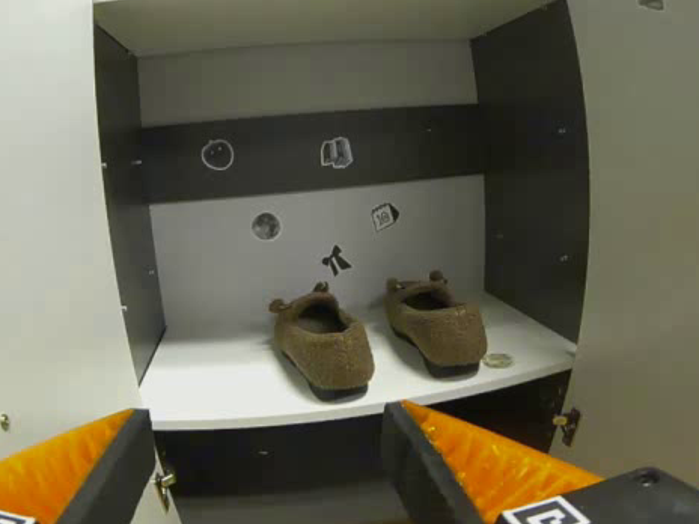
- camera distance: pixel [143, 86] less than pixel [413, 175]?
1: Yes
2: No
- 1: Yes
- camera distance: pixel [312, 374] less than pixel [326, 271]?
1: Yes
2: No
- 1: Yes
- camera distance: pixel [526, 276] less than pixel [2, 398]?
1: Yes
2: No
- 2: No
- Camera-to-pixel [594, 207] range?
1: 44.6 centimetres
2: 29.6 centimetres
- 1: 44.6 centimetres
